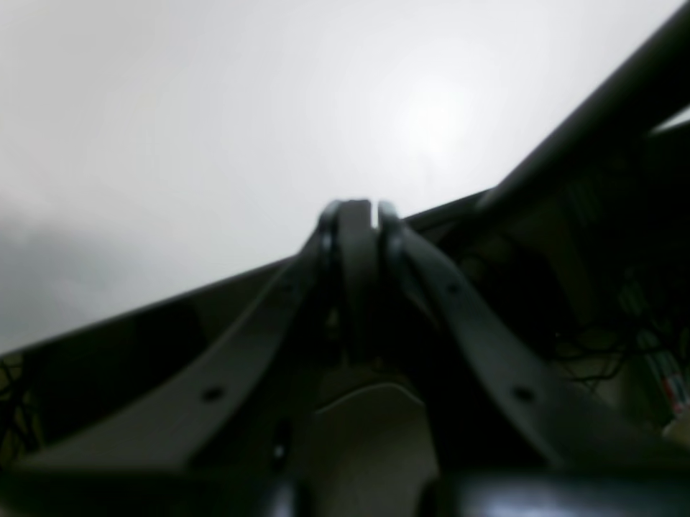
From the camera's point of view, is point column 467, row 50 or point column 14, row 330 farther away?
point column 467, row 50

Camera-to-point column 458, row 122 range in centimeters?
21.4

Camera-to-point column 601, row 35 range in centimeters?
22.8

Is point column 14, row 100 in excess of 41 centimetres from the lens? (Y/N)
N.

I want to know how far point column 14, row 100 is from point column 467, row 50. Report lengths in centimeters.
24.2

